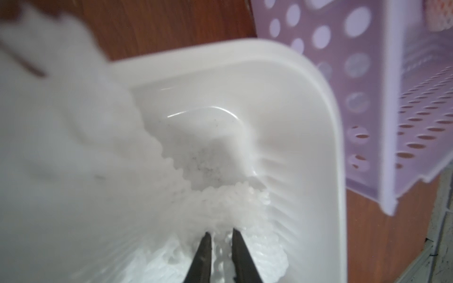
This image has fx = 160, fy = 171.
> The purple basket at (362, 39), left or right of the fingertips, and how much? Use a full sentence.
The left-right offset of the purple basket with respect to the end effector is 4.8 centimeters to the right.
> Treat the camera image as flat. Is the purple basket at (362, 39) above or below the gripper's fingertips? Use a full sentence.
In the camera image, the purple basket at (362, 39) is above the gripper's fingertips.
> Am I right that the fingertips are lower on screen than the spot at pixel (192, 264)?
No.
